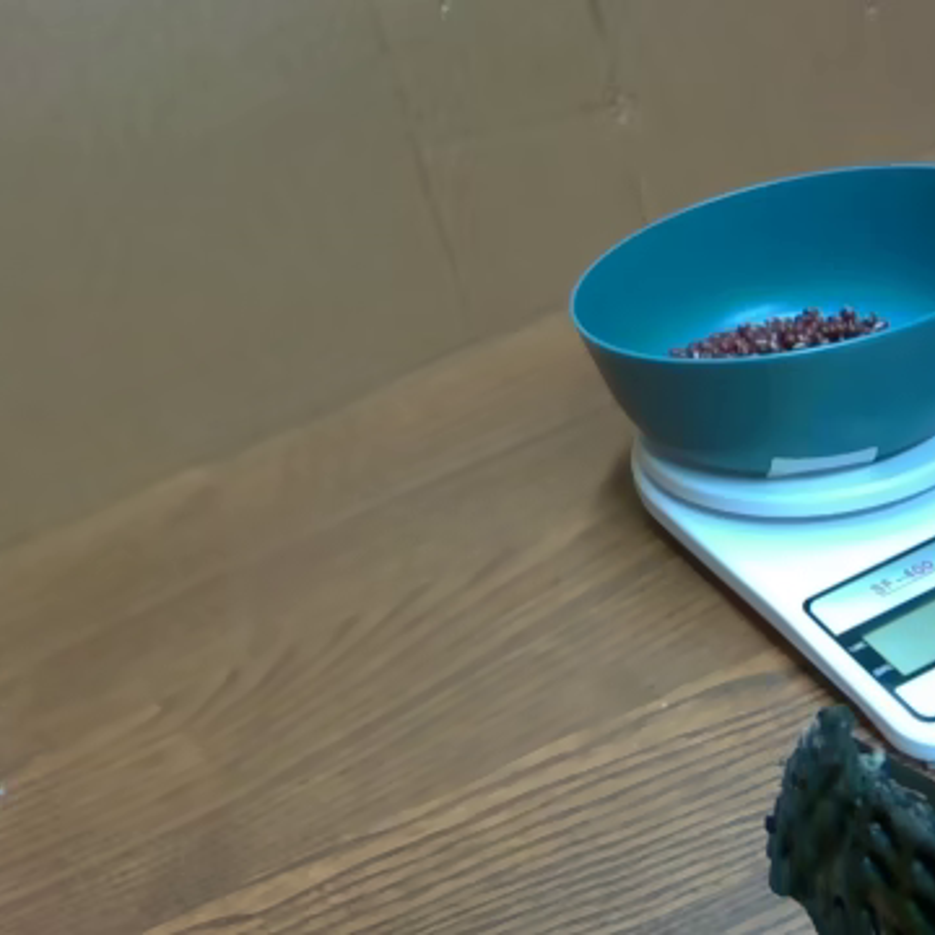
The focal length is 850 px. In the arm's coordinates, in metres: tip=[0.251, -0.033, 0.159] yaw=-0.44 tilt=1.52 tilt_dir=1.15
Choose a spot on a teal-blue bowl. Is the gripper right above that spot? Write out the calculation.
Teal-blue bowl: pixel (907, 242)
Going straight down, the gripper lands: below the image
Gap right in the image ~ 0.203 m
Gap up in the image ~ 0.294 m
Image right, in the arm's axes = (cos(yaw), sin(yaw)) = (cos(-0.44), sin(-0.44)) = (0.905, -0.426)
Image up, in the arm's axes = (-sin(yaw), cos(yaw)) = (0.426, 0.905)
Move = gap right * image right + gap up * image up = 0.203 * (0.905, -0.426) + 0.294 * (0.426, 0.905) = (0.309, 0.180) m
New position = tip + move = (0.251, -0.033) + (0.309, 0.180) = (0.560, 0.147) m
Length of the move = sqrt(0.309**2 + 0.180**2) = 0.358 m
Lined up (within 0.02 m)? 0.358 >= 0.02, so no
